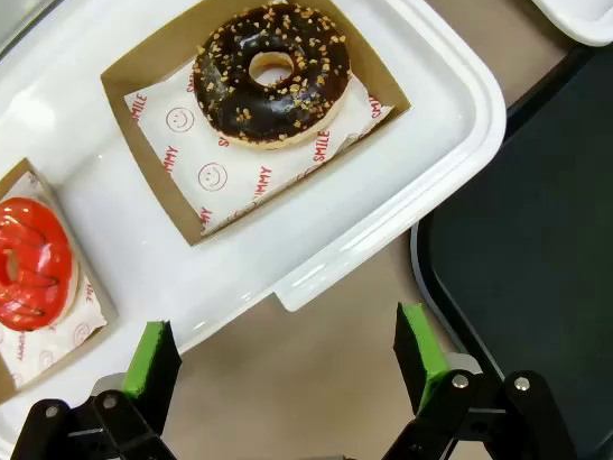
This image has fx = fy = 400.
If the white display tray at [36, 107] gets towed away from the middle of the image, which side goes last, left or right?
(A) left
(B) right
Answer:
B
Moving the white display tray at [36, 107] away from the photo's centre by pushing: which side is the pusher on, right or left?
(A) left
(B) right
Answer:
B
